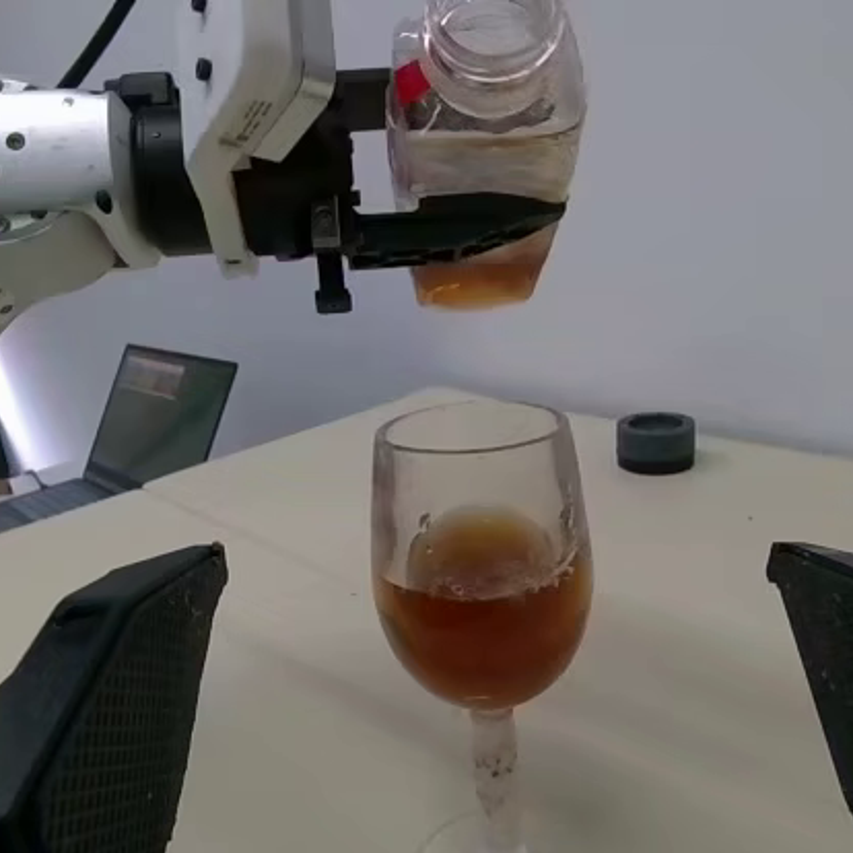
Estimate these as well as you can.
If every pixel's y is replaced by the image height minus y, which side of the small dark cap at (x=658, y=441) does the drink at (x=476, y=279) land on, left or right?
left
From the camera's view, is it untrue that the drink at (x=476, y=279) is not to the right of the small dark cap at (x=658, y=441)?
no
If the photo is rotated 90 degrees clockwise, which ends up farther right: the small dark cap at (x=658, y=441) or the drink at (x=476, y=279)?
the drink
